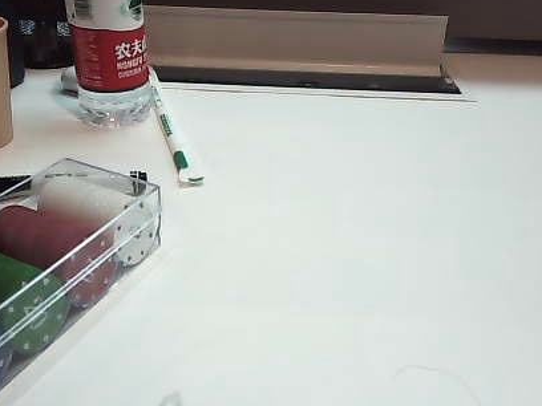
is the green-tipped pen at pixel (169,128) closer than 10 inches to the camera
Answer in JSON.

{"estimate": false}

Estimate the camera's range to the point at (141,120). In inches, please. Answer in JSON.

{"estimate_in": 21.0}

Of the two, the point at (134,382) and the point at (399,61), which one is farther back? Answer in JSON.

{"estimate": "point at (399,61)"}

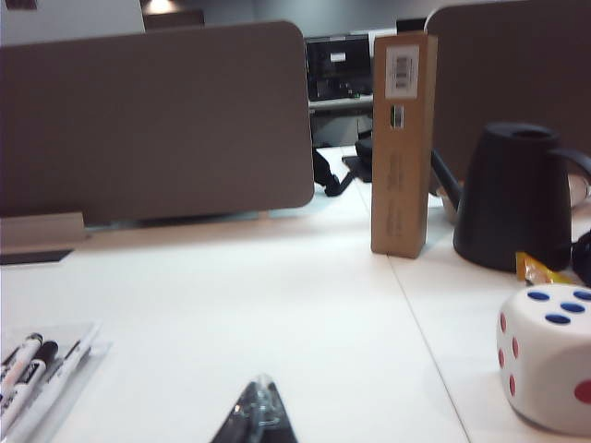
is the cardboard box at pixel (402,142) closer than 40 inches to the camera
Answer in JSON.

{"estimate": true}

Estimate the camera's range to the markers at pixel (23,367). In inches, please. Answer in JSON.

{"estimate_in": 15.4}

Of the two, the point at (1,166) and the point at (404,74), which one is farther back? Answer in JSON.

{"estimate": "point at (1,166)"}

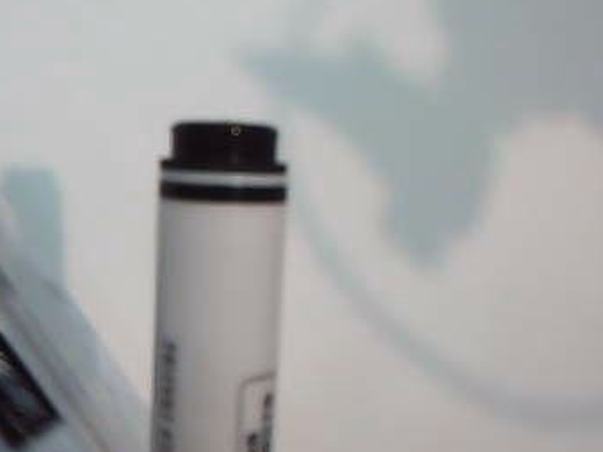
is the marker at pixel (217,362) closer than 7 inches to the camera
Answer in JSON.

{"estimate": true}

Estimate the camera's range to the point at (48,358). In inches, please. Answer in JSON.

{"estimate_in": 7.7}

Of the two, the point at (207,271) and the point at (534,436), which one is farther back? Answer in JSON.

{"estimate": "point at (534,436)"}

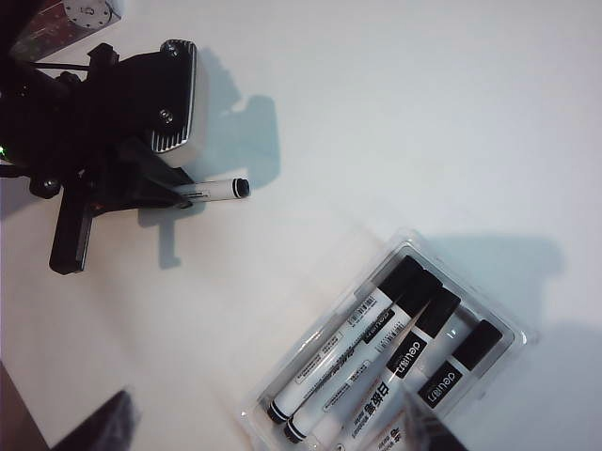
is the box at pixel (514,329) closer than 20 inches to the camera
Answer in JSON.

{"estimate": true}

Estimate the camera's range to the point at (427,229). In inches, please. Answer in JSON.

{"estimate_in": 12.1}

